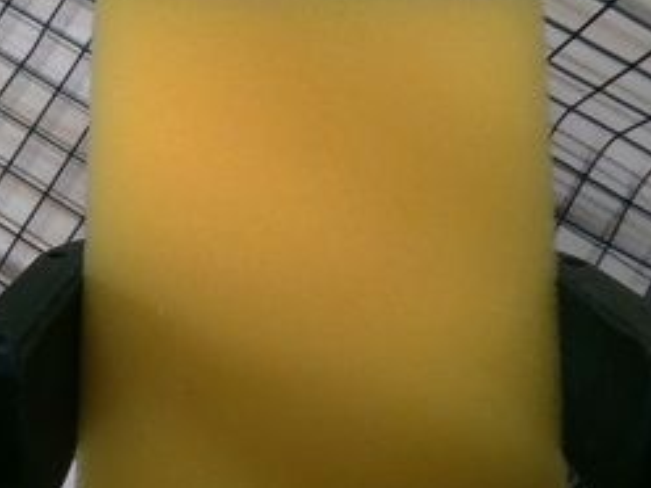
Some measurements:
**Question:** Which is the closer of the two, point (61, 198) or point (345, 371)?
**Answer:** point (345, 371)

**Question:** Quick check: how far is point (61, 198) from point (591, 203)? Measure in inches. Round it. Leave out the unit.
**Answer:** 5

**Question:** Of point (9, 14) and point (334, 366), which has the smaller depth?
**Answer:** point (334, 366)

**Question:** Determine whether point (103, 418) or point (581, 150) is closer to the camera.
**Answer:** point (103, 418)

